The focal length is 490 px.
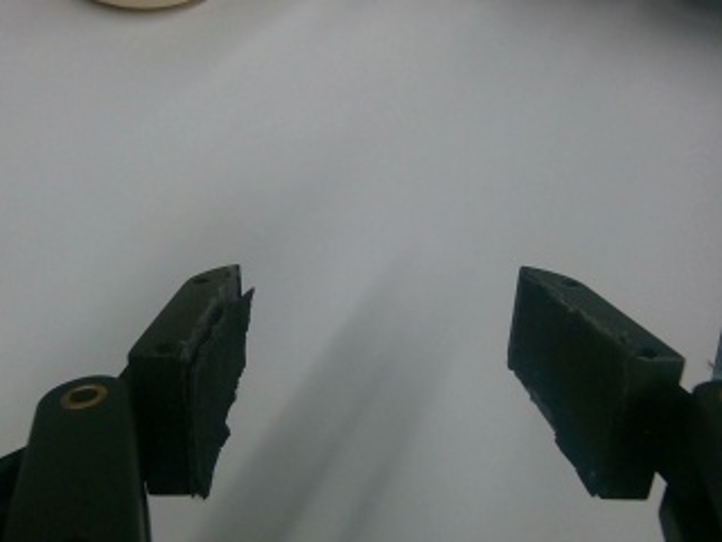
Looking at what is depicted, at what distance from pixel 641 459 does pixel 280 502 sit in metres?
0.11

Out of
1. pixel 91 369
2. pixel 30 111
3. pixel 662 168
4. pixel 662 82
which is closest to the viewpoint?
pixel 91 369

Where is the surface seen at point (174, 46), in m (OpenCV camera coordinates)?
(-0.094, -0.113, 0.239)

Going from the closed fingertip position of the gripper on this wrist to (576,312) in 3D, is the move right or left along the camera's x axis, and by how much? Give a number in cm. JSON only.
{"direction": "right", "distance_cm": 3.1}

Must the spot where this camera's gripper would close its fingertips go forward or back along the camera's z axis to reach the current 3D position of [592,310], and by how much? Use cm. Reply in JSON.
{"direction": "back", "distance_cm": 3.0}

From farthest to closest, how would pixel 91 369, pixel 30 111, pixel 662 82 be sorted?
pixel 662 82
pixel 30 111
pixel 91 369

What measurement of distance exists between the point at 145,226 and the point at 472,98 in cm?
17.1

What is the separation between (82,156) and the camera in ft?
0.66

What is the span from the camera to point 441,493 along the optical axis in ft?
0.53

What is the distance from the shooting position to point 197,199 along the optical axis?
0.20 metres

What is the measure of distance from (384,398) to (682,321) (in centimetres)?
13.1

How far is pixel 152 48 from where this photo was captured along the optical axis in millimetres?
236

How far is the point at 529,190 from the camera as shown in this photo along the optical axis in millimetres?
228

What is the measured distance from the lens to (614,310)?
0.09 meters

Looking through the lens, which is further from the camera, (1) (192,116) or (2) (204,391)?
(1) (192,116)

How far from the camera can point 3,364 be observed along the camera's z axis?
15.8 centimetres

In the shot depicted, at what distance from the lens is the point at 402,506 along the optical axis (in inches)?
6.19

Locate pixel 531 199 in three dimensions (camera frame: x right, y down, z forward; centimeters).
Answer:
(7.7, -3.2, 22.6)

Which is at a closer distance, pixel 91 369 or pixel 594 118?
pixel 91 369

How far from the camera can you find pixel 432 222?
212mm

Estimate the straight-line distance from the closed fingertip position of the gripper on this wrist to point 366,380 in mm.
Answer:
70

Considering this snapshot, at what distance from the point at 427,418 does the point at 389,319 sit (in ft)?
0.13

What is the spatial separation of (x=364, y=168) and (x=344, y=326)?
0.08m

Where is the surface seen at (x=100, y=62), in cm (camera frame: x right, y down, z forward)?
(-12.6, -10.1, 22.7)

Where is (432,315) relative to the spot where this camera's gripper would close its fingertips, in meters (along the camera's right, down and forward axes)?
(0.023, 0.011, 0.078)

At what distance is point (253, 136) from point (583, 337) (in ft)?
0.58
